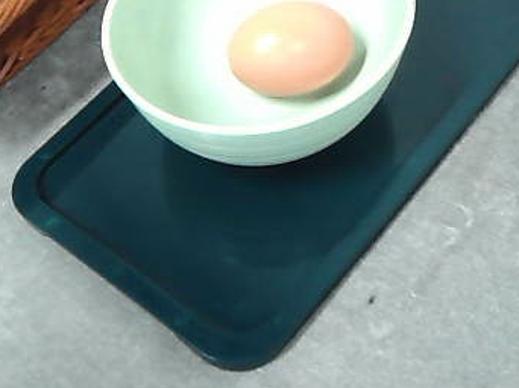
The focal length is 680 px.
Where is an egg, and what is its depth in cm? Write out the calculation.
Pixel: (292, 47)
Edges: (230, 60), (352, 36)
Apparent size = sqrt((352 - 230)^2 + (60 - 36)^2) = 124 px
True size ≈ 5.8 cm
Distance from the camera = focal length * true size / apparent size = 680 * 5.8 / 124 = 31.8 cm
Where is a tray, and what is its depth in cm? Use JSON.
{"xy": [231, 252], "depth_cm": 31.0}
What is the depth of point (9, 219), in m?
0.339
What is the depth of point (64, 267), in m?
0.322
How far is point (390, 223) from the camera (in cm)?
31.0
